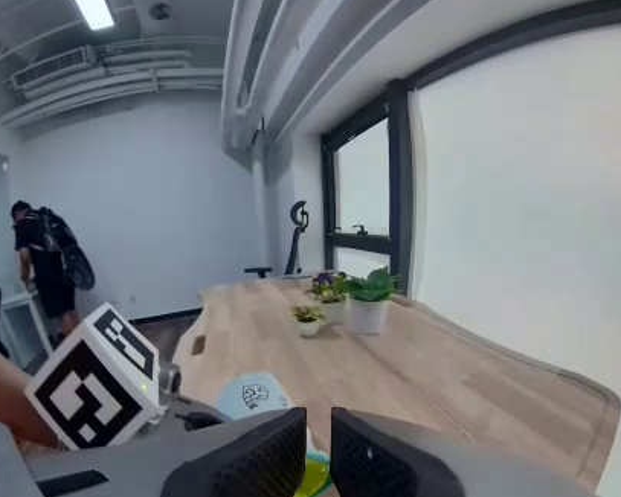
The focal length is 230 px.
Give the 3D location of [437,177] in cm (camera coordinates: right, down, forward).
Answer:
(60.1, -36.2, 103.9)

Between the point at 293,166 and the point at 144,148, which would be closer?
the point at 293,166

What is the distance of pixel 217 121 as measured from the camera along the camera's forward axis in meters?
2.644

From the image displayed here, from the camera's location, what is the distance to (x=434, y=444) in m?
0.054

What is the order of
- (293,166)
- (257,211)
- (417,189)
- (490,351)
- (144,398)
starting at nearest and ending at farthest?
(144,398), (490,351), (417,189), (293,166), (257,211)

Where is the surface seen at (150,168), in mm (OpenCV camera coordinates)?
(-1857, -1008, 2432)

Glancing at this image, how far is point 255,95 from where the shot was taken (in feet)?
5.289

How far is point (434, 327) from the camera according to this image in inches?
22.46

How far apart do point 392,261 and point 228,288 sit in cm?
90.0

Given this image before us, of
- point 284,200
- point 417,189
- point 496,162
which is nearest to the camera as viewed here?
point 496,162

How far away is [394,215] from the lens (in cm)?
121.7

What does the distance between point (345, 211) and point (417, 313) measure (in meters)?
1.348

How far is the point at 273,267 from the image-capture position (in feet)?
8.646

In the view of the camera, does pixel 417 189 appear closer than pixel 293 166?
Yes

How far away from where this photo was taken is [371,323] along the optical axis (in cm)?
54.3

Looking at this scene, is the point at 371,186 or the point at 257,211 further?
the point at 257,211

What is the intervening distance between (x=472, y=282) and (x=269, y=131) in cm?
232.7

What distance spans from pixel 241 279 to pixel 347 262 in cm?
153.6

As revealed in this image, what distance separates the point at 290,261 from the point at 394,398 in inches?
55.54

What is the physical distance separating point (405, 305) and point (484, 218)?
50.4 cm

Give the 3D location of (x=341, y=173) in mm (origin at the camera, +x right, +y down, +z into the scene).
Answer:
(247, -630, 1913)

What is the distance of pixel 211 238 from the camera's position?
2716 mm

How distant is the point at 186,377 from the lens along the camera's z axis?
0.402 m
